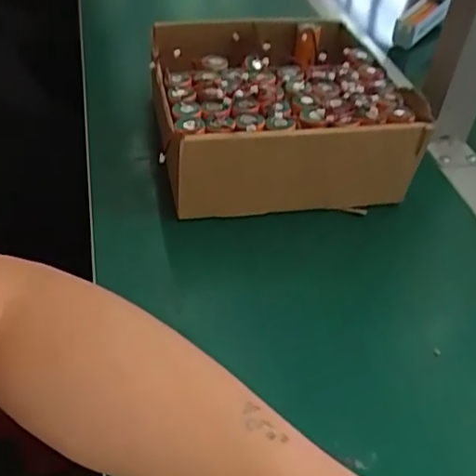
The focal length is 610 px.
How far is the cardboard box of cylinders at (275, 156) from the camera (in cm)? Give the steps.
Endpoints: (157, 123), (432, 123)
True size ~ 22.1 cm
Apparent size = 432 - 157 = 275 px
Distance = focal length * true size / apparent size = 610 * 22.1 / 275 = 49.0 cm
